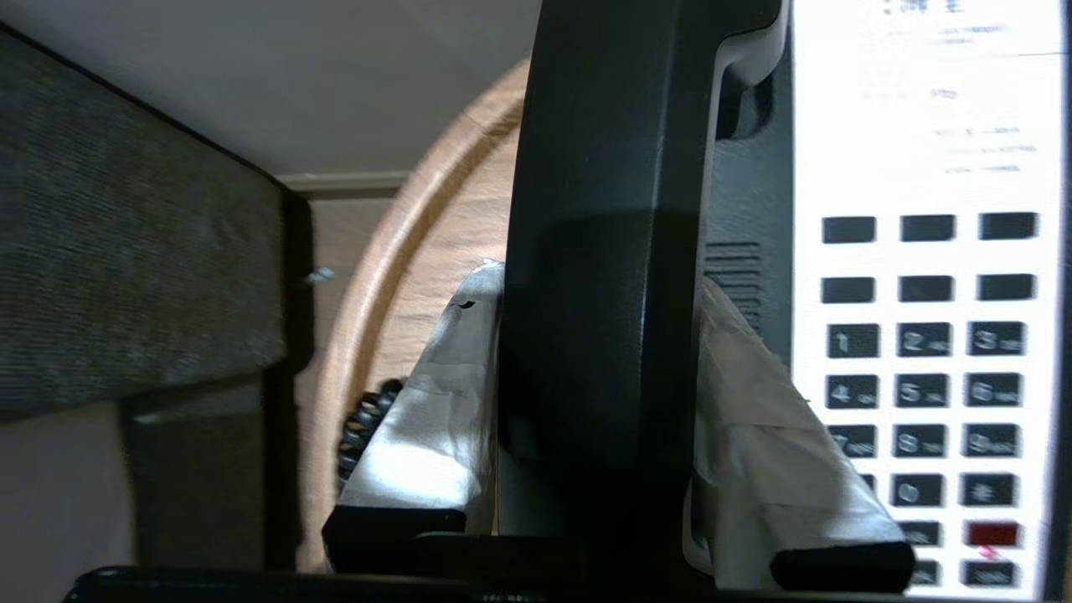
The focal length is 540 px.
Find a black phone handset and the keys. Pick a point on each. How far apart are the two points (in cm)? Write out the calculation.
Black phone handset: pixel (604, 210), depth: about 10.5 cm
Keys: pixel (921, 394), depth: about 17.2 cm
Gap across the image: about 11.8 cm
Depth gap = 17.2 - 10.5 = 6.7 cm
Distance = sqrt(gap across the image^2 + depth gap^2) = sqrt(11.8^2 + 6.7^2) = 13.6 cm
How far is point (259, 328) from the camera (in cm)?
65.1
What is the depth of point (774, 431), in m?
0.09
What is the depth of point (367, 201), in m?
0.86
